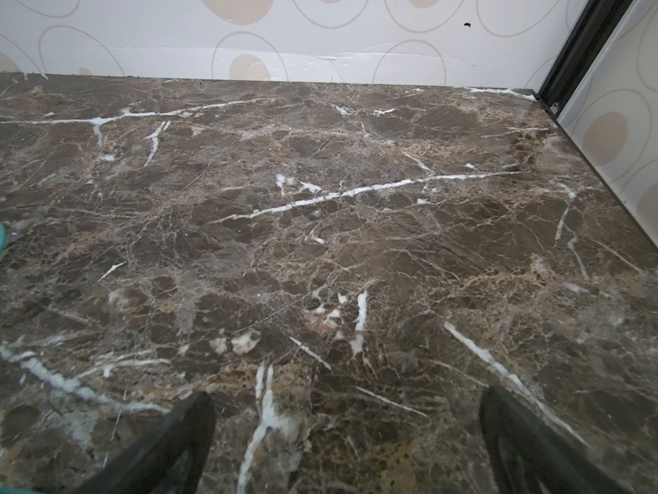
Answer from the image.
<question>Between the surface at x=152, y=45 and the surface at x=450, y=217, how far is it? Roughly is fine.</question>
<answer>43 cm.</answer>
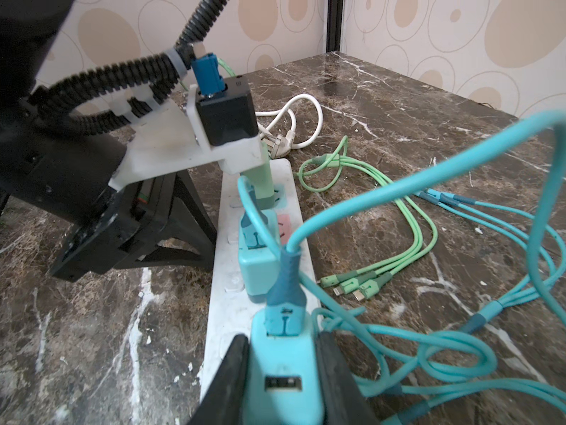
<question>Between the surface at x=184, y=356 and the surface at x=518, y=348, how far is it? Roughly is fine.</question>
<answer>23 cm.</answer>
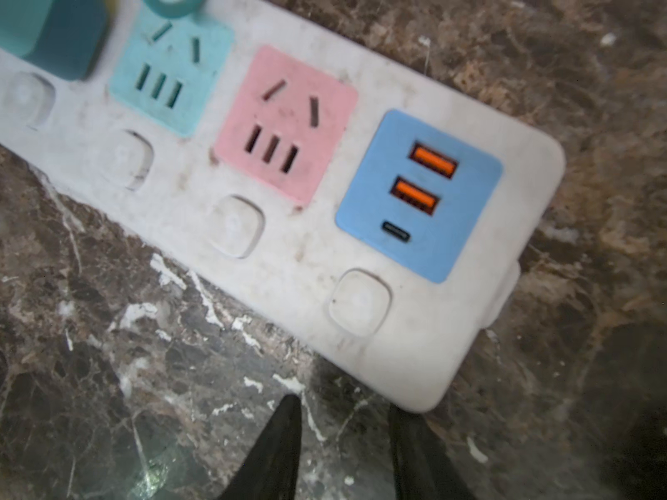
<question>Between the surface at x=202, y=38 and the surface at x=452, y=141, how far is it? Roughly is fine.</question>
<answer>9 cm.</answer>
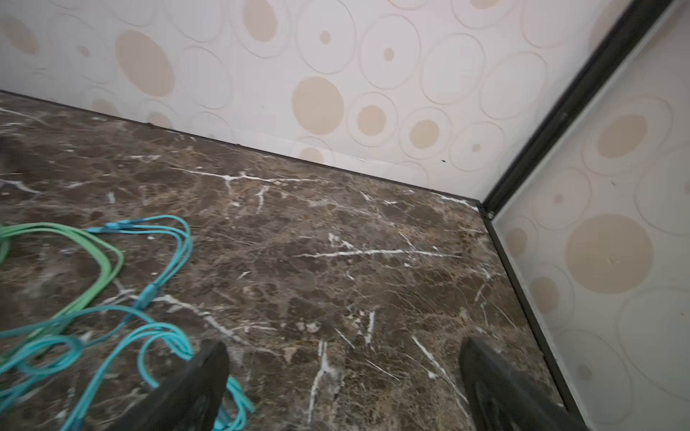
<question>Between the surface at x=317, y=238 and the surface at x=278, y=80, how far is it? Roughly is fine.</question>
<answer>30 cm.</answer>
